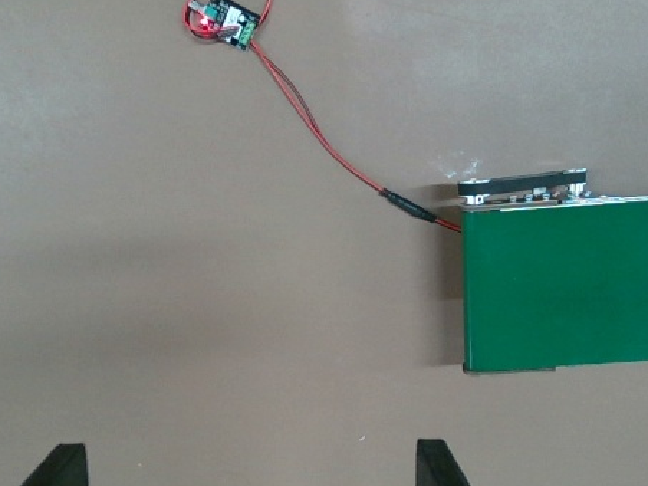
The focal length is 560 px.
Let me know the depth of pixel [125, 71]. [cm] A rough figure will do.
approximately 53 cm
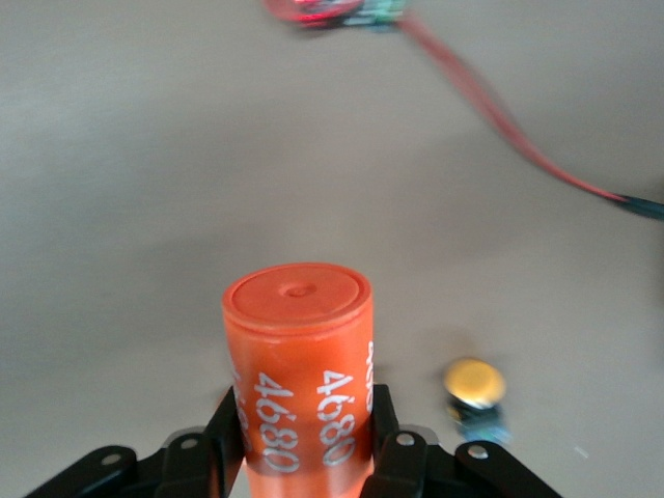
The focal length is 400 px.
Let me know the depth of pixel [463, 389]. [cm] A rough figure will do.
approximately 31 cm
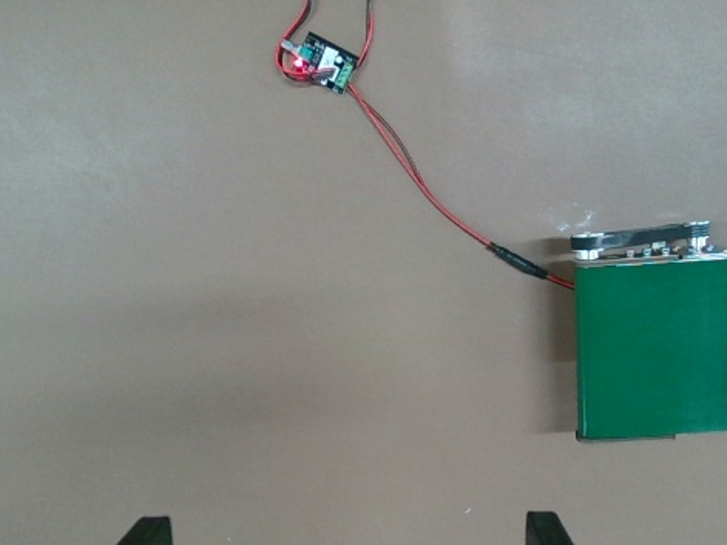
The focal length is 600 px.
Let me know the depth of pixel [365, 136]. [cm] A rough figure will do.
approximately 54 cm
